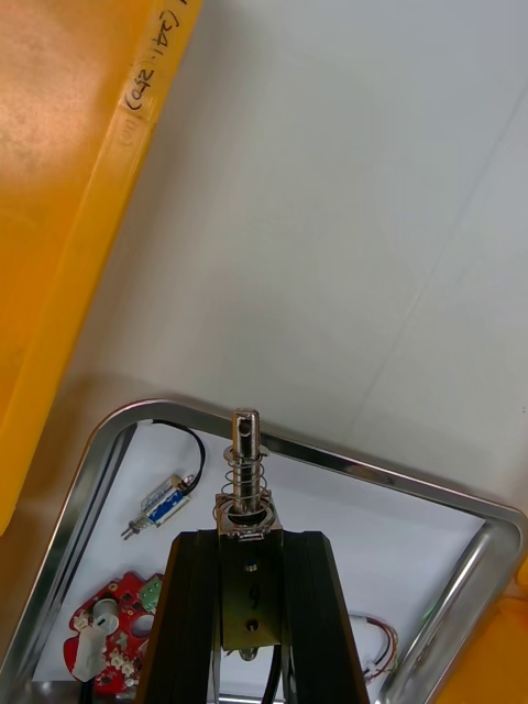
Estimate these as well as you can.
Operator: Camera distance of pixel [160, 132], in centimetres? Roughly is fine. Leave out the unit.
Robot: 23
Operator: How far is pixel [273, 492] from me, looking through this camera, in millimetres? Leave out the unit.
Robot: 305
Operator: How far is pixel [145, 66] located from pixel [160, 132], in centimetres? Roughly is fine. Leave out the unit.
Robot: 7
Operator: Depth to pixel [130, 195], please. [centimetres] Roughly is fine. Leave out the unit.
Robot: 18
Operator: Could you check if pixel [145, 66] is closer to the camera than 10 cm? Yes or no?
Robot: No
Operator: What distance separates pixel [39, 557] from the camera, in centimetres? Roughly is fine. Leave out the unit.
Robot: 28
